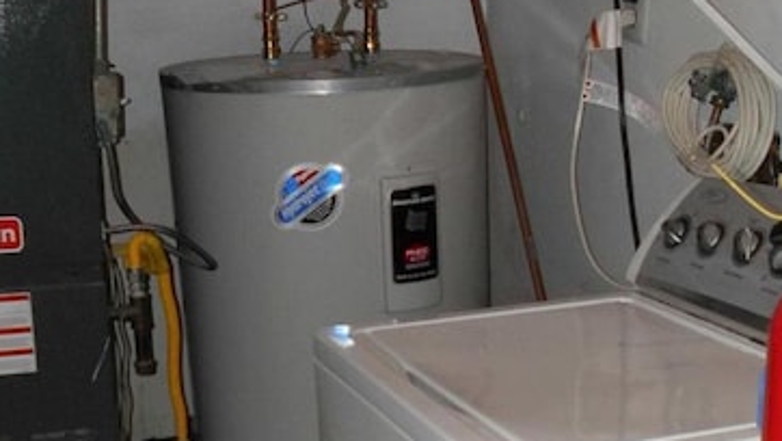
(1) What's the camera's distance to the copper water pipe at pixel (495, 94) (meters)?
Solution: 3.22 m
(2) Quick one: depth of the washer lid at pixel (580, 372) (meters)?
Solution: 2.12 m
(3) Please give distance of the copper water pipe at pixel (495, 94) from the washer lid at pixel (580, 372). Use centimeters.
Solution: 125 cm
